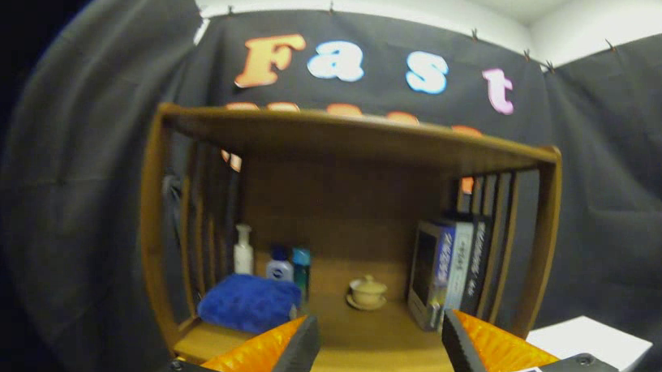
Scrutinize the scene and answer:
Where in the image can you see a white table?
(590, 341)

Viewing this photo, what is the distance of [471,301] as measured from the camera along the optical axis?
0.426 m

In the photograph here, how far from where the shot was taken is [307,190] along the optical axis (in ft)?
2.334

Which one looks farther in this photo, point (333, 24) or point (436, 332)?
point (333, 24)

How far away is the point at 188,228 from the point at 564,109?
6.491ft

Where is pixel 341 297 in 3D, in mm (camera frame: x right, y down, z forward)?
(19, 331, 641)

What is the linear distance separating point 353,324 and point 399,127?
454mm

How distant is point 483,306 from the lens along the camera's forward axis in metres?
0.406

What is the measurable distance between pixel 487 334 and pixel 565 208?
1558 mm

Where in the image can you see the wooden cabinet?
(354, 138)

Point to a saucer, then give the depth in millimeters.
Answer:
[368,308], 560 millimeters

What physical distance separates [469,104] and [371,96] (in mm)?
513

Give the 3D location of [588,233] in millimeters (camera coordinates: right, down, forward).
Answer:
(1332, 251, 882)

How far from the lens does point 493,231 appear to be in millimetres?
430

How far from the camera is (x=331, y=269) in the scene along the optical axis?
27.23 inches

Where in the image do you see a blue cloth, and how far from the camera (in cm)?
(249, 302), 43.9 cm

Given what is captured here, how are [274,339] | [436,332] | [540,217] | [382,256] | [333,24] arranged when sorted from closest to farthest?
[274,339]
[540,217]
[436,332]
[382,256]
[333,24]

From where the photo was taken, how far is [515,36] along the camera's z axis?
4.739 ft

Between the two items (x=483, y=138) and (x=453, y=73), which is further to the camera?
(x=453, y=73)

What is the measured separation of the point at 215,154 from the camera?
54.2 cm

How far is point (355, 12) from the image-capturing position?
1.211 m
